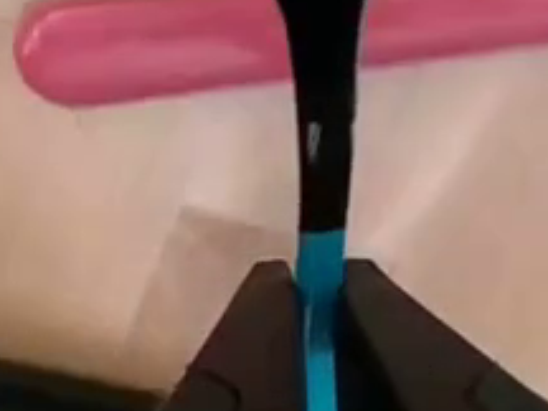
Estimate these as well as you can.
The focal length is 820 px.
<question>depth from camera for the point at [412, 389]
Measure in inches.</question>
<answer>Depth: 2.9 in.</answer>
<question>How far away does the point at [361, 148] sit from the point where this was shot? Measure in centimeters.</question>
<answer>Around 15.8 cm.</answer>
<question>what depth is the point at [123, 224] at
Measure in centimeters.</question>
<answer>16.2 cm, roughly.</answer>
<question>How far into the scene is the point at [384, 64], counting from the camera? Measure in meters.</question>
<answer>The depth is 0.143 m.</answer>
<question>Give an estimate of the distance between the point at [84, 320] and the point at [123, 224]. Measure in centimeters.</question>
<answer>Roughly 2.7 cm in a straight line.</answer>
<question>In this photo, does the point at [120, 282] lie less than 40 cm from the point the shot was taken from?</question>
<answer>Yes</answer>
